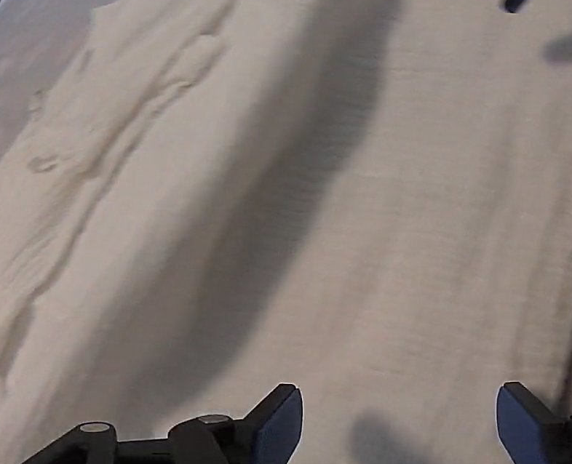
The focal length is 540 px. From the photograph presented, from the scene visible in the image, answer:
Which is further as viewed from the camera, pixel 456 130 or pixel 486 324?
pixel 456 130

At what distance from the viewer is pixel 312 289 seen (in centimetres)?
21.6

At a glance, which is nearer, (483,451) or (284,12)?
(483,451)

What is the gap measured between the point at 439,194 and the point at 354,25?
10.7 centimetres

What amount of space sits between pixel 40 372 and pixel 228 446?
0.429 ft

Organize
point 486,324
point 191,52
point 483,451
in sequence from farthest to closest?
point 191,52 → point 486,324 → point 483,451

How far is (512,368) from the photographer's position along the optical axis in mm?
159

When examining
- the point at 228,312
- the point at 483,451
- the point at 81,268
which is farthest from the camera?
the point at 81,268

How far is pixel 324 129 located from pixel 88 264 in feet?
0.533

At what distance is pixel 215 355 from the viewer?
222 millimetres

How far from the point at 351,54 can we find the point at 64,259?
0.714 ft

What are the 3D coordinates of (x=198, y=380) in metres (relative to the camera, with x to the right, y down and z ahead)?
(-0.038, 0.061, 0.220)

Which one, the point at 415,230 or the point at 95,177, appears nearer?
the point at 415,230

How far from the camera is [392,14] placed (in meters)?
0.280

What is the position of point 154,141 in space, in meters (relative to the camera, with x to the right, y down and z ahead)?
(-0.085, -0.057, 0.336)

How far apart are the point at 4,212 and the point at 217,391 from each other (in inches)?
13.02

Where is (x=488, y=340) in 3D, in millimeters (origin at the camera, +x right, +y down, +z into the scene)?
(66, 36, 168)

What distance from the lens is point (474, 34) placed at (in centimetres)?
24.1

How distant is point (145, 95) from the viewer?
356 mm

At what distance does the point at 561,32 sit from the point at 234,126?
6.00 inches

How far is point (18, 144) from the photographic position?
52.3 centimetres

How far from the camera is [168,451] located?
9.3 cm

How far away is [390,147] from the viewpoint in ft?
0.762
